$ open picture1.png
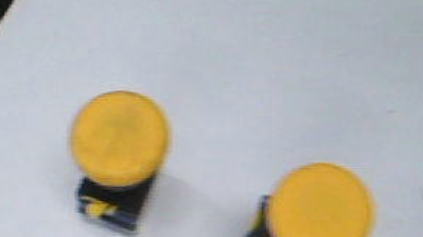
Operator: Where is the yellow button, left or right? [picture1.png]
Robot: left
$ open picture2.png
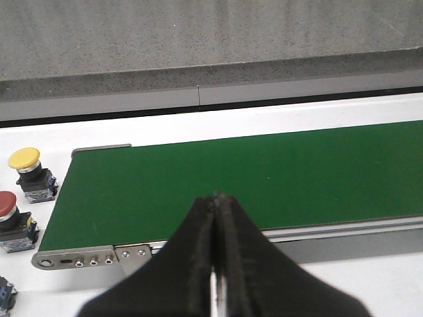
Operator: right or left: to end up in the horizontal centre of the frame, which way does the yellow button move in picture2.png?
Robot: right
